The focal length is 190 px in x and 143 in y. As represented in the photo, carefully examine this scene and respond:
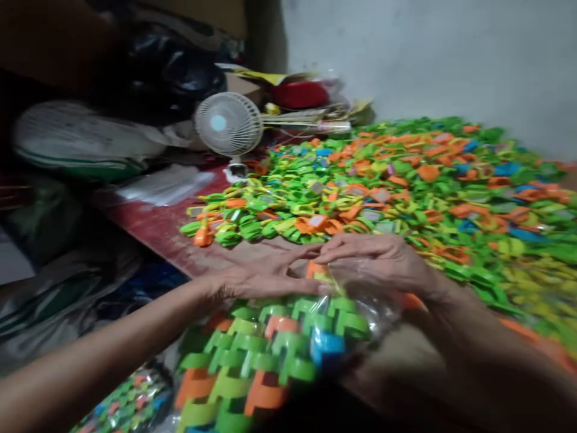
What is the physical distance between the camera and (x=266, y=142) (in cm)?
97.9

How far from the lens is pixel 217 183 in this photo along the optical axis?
2.328ft

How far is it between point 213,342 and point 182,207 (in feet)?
1.580

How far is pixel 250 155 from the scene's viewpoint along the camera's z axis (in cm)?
88.8

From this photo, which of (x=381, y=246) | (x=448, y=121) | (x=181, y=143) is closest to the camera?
(x=381, y=246)

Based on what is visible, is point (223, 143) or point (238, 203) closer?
point (238, 203)

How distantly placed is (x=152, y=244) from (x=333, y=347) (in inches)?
18.81

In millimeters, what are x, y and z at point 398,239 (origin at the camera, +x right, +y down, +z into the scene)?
(114, 31, 193)

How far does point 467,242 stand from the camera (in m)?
0.449

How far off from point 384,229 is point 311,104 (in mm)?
1000

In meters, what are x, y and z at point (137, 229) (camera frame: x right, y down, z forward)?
(-0.401, 0.047, 0.510)

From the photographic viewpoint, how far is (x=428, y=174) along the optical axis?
0.491 m

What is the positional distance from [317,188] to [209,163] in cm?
52.5

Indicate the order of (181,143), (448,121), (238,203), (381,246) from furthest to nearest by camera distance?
(448,121), (181,143), (238,203), (381,246)

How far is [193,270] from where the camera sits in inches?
15.75

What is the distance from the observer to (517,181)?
1.563 ft

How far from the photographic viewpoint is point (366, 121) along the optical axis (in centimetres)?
96.9

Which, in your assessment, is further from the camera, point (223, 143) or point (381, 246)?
point (223, 143)

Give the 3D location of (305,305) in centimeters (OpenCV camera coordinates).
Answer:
(1.9, 13.6, 21.6)

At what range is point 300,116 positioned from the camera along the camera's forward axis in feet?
2.690

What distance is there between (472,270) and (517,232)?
0.704ft

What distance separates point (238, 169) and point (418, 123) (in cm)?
81.2
